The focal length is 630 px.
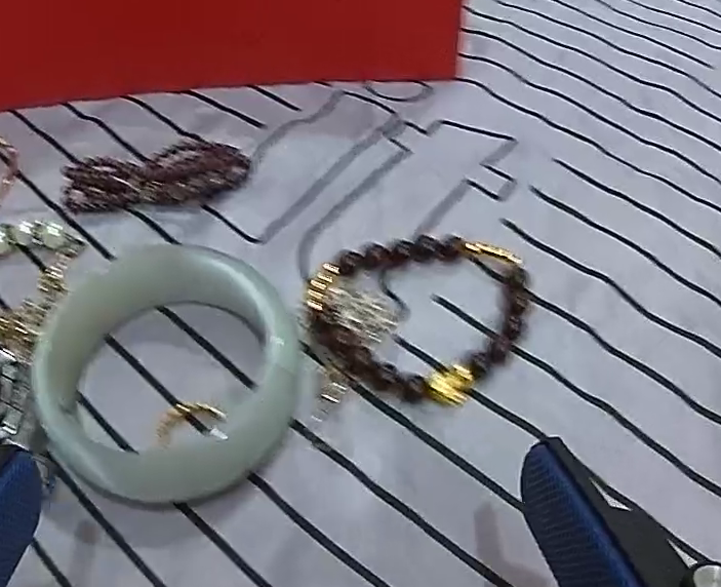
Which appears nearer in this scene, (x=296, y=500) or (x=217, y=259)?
(x=296, y=500)

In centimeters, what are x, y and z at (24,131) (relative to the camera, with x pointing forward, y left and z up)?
(23.7, 14.1, 6.9)

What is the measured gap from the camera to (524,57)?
259mm

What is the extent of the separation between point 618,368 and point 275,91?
166 mm

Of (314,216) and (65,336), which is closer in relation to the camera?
(65,336)

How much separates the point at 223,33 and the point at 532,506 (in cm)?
19.8

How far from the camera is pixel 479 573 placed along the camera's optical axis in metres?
0.141

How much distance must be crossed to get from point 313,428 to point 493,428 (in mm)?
48

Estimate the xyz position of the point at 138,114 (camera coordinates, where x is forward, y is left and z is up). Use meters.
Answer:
(0.240, 0.089, 0.073)

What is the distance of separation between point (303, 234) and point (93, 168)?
0.263ft

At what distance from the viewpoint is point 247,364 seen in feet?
0.579

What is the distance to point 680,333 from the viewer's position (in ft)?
0.583

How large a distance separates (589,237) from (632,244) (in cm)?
1.5

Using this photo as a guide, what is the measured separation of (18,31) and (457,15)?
6.85 inches

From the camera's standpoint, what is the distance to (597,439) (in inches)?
6.32

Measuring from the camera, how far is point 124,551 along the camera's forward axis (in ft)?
0.466

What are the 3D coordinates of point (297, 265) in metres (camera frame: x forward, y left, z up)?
(0.196, 0.019, 0.009)

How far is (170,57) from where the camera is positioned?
233mm

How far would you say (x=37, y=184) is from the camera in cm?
21.9

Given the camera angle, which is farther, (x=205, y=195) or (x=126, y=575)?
(x=205, y=195)

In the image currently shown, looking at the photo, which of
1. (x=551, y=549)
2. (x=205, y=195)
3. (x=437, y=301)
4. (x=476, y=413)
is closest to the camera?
(x=551, y=549)

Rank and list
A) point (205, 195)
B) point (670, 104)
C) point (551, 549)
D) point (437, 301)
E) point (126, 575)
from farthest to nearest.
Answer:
point (670, 104) → point (205, 195) → point (437, 301) → point (126, 575) → point (551, 549)

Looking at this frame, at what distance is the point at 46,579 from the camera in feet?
0.447
